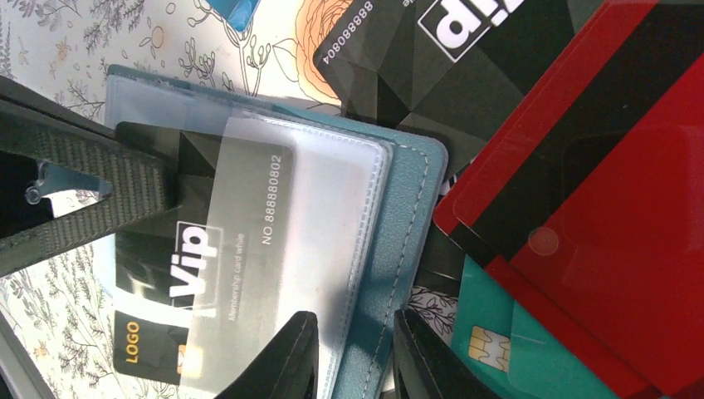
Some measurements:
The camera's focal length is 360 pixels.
<question>Splitting the photo into two halves along a vertical line through the gripper, is the black VIP card located at (198, 257) missing from the left or right part?</question>
<answer>right</answer>
<question>Suppose the image is a map with north at the bottom. Is the black credit card located at (431, 66) north of the red card located at (580, 199)?</question>
<answer>no</answer>
<question>If the wrist camera were aimed at the black credit card located at (431, 66), which way should it pan to aim at the red card located at (580, 199), left or right?</question>
<answer>right</answer>
<question>To shift the view from the black credit card located at (431, 66) toward the red card located at (580, 199), should the camera pan right or left?</question>
<answer>right</answer>
<question>With y measured upward from the image's bottom edge, is the y of the red card located at (580, 199) less than the y of the black credit card located at (431, 66)?</question>
<answer>yes</answer>
